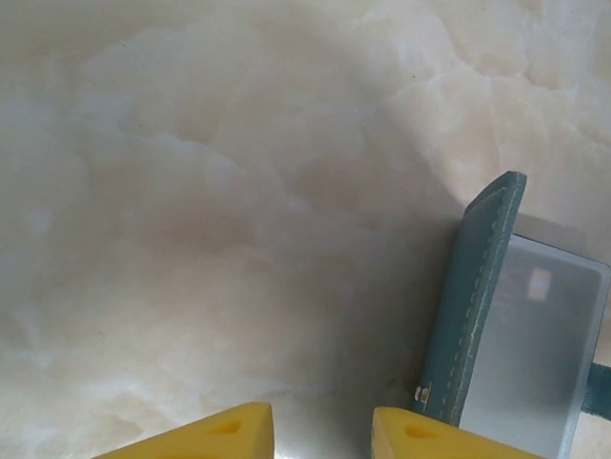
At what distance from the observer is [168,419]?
0.13 meters

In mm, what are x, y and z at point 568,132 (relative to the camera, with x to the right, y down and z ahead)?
(105, -39, 187)

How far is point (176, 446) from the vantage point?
0.233 ft

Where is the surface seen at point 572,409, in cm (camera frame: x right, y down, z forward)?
(9.7, 6.5, 16.6)

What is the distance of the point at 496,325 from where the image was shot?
159 millimetres

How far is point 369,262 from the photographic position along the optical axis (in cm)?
15.2

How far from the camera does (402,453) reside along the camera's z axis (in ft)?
0.22

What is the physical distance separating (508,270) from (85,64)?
0.14m

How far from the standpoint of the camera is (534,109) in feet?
0.59

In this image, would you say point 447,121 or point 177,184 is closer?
point 177,184

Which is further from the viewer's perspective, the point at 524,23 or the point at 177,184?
the point at 524,23

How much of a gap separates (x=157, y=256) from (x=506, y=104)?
0.432 feet

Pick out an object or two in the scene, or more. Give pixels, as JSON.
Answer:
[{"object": "raised cover", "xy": [473, 311]}]

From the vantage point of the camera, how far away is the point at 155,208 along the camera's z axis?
12.4 centimetres

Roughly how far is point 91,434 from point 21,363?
0.99 inches

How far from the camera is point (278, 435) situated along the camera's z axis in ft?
0.47

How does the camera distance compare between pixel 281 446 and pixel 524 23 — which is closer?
pixel 281 446

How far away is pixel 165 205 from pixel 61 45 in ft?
0.14
